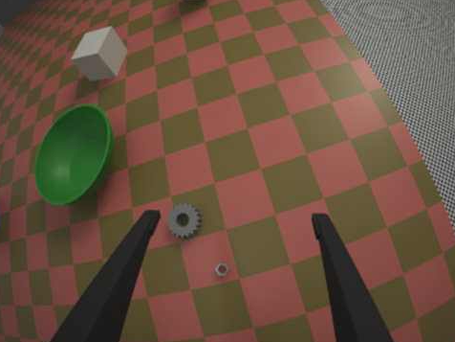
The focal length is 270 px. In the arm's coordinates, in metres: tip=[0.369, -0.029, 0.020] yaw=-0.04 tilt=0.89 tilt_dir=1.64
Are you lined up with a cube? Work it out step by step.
Cube: pixel (99, 54)
Going straight down, the gripper lands at: (254, 233)
Gap right in the image ~ -0.179 m
Gap up in the image ~ 0.187 m
Image right, in the arm's axes = (cos(yaw), sin(yaw)) = (cos(-0.04), sin(-0.04)) = (0.999, -0.040)
Image up, in the arm's axes = (-sin(yaw), cos(yaw)) = (0.040, 0.999)
Move = gap right * image right + gap up * image up = -0.179 * (0.999, -0.040) + 0.187 * (0.040, 0.999) = (-0.171, 0.194) m
Target = tip + move = (0.369, -0.029) + (-0.171, 0.194) = (0.198, 0.165) m
Length of the move = sqrt((-0.171)**2 + 0.194**2) = 0.259 m
Lined up (within 0.02 m)? 0.259 >= 0.02, so no
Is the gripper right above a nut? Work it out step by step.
Nut: pixel (219, 271)
Going straight down, the gripper lands at: (254, 233)
Gap right in the image ~ -0.027 m
Gap up in the image ~ -0.032 m
Image right, in the arm's axes = (cos(yaw), sin(yaw)) = (cos(-0.04), sin(-0.04)) = (0.999, -0.040)
Image up, in the arm's axes = (-sin(yaw), cos(yaw)) = (0.040, 0.999)
Move = gap right * image right + gap up * image up = -0.027 * (0.999, -0.040) + (-0.032) * (0.040, 0.999) = (-0.028, -0.031) m
Target = tip + move = (0.369, -0.029) + (-0.028, -0.031) = (0.341, -0.060) m
Length of the move = sqrt((-0.028)**2 + (-0.031)**2) = 0.042 m
Lined up (within 0.02 m)? 0.042 >= 0.02, so no
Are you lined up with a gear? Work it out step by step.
Gear: pixel (178, 217)
Going straight down, the gripper lands at: (254, 233)
Gap right in the image ~ -0.063 m
Gap up in the image ~ 0.010 m
Image right, in the arm's axes = (cos(yaw), sin(yaw)) = (cos(-0.04), sin(-0.04)) = (0.999, -0.040)
Image up, in the arm's axes = (-sin(yaw), cos(yaw)) = (0.040, 0.999)
Move = gap right * image right + gap up * image up = -0.063 * (0.999, -0.040) + 0.010 * (0.040, 0.999) = (-0.063, 0.013) m
Target = tip + move = (0.369, -0.029) + (-0.063, 0.013) = (0.306, -0.016) m
Length of the move = sqrt((-0.063)**2 + 0.013**2) = 0.064 m
Lined up (within 0.02 m)? 0.064 >= 0.02, so no
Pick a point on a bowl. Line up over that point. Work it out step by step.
Bowl: pixel (75, 155)
Going straight down, the gripper lands at: (254, 233)
Gap right in the image ~ -0.206 m
Gap up in the image ~ 0.075 m
Image right, in the arm's axes = (cos(yaw), sin(yaw)) = (cos(-0.04), sin(-0.04)) = (0.999, -0.040)
Image up, in the arm's axes = (-sin(yaw), cos(yaw)) = (0.040, 0.999)
Move = gap right * image right + gap up * image up = -0.206 * (0.999, -0.040) + 0.075 * (0.040, 0.999) = (-0.203, 0.083) m
Target = tip + move = (0.369, -0.029) + (-0.203, 0.083) = (0.166, 0.054) m
Length of the move = sqrt((-0.203)**2 + 0.083**2) = 0.219 m
Already lined up (within 0.02 m)? 0.219 >= 0.02, so no
